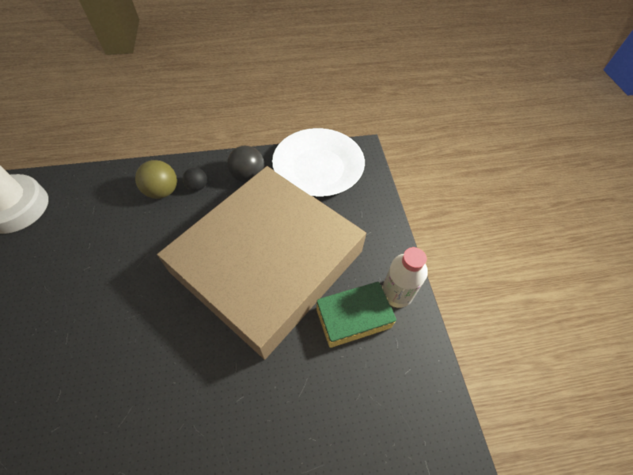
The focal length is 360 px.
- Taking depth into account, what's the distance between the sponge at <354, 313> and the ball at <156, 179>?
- 15.7 in
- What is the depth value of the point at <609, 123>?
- 71.7 in
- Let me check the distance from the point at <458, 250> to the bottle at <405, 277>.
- 39.8 in
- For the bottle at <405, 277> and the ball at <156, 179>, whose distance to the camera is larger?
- the ball
